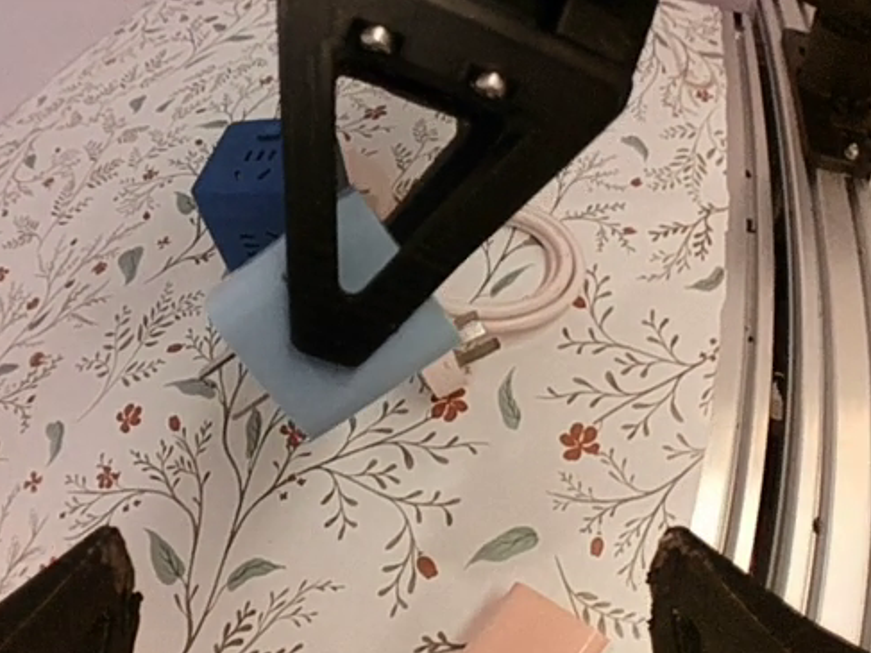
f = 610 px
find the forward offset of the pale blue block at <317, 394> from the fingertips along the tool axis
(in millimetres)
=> 43
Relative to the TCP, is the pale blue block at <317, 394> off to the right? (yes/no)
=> no
